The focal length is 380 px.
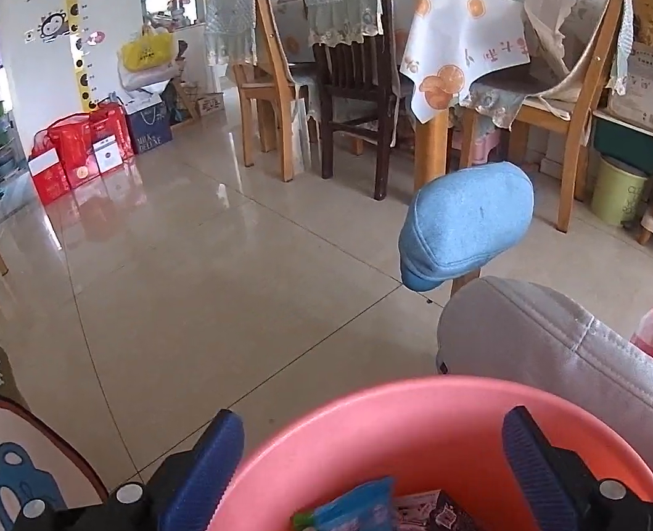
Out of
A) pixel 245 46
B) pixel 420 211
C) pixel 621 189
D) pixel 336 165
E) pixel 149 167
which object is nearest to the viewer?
pixel 420 211

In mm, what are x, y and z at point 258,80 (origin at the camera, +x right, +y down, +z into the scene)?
(-323, -827, 1538)

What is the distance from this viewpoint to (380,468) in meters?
0.191

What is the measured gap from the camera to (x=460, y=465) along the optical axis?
0.622ft

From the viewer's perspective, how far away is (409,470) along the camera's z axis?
0.198 meters

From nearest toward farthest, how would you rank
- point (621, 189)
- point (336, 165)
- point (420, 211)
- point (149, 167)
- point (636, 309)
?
point (420, 211), point (636, 309), point (621, 189), point (336, 165), point (149, 167)

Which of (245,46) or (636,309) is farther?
(245,46)

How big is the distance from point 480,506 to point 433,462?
6.0cm

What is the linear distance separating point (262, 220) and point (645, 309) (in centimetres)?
132.0

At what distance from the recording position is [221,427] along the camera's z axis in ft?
0.322

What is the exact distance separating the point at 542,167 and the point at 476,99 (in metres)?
0.678

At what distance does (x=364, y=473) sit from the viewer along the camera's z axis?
18.8 cm

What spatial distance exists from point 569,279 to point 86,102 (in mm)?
3158

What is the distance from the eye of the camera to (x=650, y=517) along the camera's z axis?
0.047 meters

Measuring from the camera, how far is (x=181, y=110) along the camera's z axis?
2.788 m

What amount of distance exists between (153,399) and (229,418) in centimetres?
81.3

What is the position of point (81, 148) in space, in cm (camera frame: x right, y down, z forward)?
(-166.2, -82.8, 207.9)

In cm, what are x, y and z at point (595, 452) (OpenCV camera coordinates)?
(12.4, 8.5, 12.8)

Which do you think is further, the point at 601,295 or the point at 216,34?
the point at 216,34

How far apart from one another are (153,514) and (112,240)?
5.326ft

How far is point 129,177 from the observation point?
2.036m

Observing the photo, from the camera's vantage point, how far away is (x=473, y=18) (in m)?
0.893

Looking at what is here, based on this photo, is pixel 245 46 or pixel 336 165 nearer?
pixel 245 46
